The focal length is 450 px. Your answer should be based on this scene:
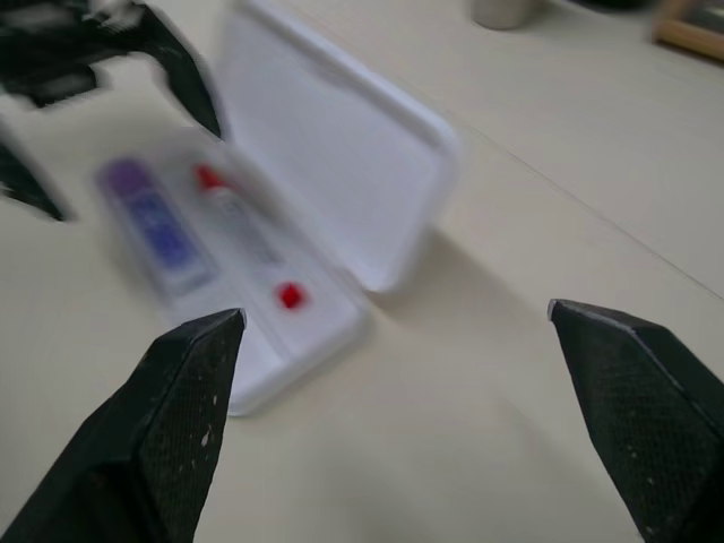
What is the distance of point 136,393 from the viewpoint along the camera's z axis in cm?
6.4

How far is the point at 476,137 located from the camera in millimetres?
333

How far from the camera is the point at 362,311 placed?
0.769 feet

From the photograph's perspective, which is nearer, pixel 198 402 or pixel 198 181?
pixel 198 402

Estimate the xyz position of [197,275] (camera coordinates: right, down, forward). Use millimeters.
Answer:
(-86, 2, 242)

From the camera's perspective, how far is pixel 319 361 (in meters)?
0.221

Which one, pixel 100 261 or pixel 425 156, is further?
pixel 100 261

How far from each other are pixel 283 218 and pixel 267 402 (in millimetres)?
111

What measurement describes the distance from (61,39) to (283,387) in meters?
0.190

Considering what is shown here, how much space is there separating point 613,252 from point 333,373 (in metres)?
0.187

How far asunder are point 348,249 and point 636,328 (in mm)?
178

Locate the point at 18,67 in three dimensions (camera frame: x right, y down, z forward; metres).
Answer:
(-0.150, -0.091, 0.197)

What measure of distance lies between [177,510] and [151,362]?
0.022 m

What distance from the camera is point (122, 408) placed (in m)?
0.061

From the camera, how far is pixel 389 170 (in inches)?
8.27

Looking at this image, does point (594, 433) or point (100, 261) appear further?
point (100, 261)

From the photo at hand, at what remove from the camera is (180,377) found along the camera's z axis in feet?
0.220

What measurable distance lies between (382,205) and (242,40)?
0.489ft

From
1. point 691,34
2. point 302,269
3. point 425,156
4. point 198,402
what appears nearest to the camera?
point 198,402

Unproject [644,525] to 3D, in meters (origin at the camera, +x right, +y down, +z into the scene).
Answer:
(0.045, 0.040, 0.070)

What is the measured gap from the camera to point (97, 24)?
0.669ft

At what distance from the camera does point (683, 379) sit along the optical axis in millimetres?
62

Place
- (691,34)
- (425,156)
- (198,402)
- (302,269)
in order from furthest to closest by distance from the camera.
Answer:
(691,34) > (302,269) > (425,156) > (198,402)
